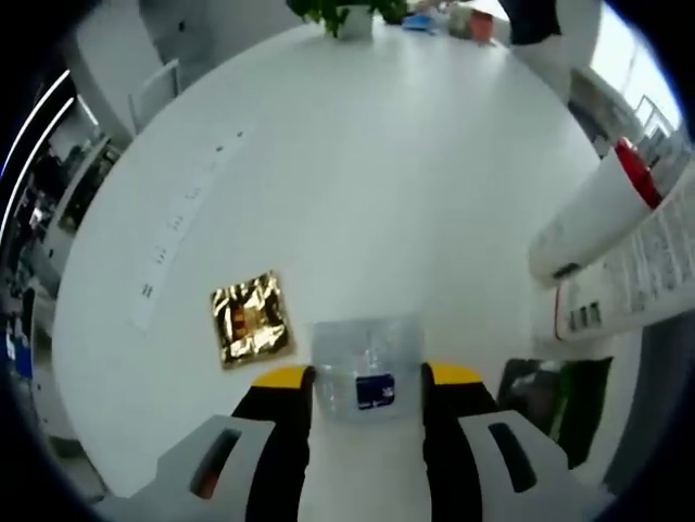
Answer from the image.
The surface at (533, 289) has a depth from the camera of 14.5 cm.
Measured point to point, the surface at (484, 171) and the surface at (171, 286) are 33.6 cm apart.
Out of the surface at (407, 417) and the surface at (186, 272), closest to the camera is the surface at (407, 417).
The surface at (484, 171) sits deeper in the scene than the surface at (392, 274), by 3.3 cm.
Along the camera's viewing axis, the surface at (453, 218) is 17.7 cm out.
